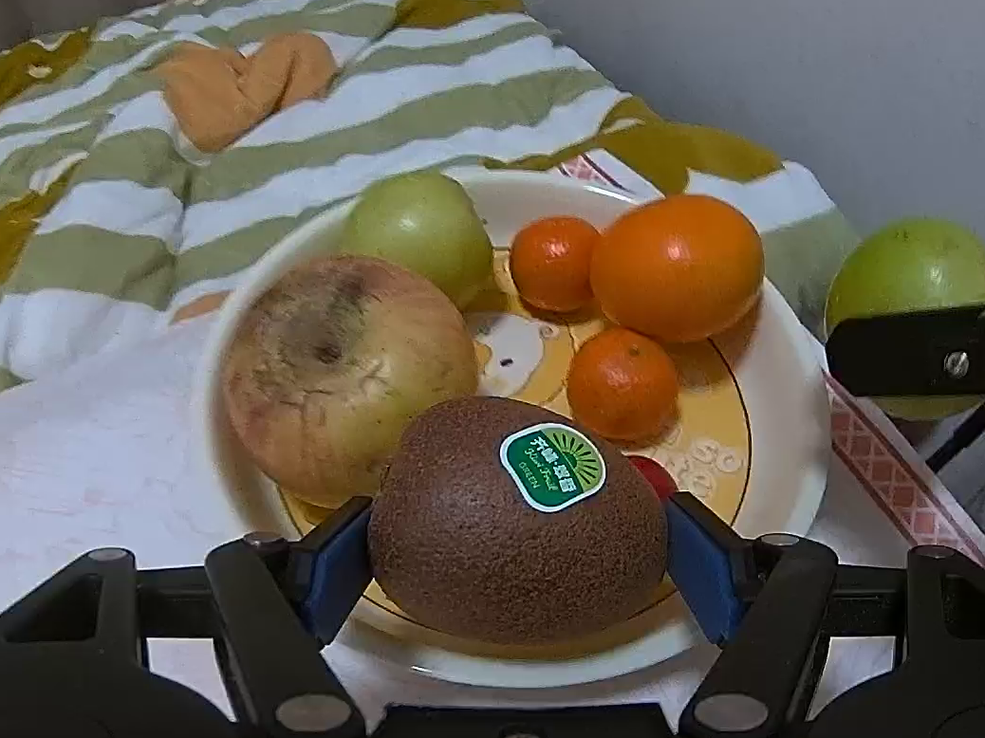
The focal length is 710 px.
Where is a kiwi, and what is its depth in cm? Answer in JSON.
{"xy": [541, 546], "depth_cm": 12.3}
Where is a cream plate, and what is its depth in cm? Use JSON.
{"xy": [752, 383], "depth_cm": 24.5}
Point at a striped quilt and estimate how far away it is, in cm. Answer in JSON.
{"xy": [19, 212], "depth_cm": 57.2}
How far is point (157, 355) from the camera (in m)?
0.263
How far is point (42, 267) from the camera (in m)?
0.470
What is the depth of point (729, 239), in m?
0.223
